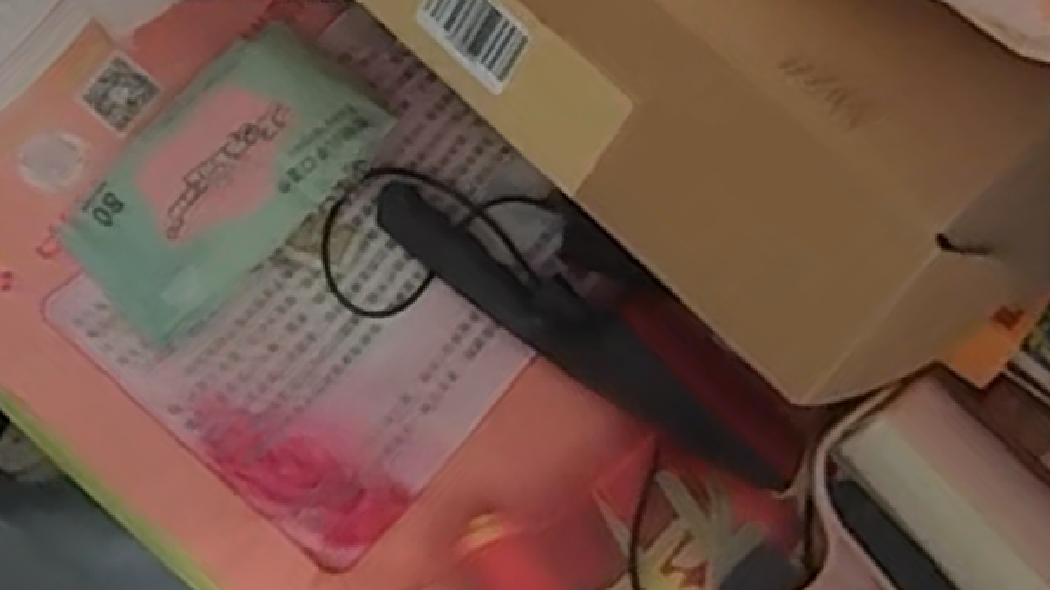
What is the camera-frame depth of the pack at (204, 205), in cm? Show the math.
Edges: (104, 296), (337, 64)
Actual span parallel to the image plane: about 16.8 cm
Span in the image = sqrt((337 - 104)^2 + (296 - 64)^2) = 329 px
Focal length: about 1280 px
Distance = focal length * actual span / span in the image = 1280 * 16.8 / 329 = 65.4 cm
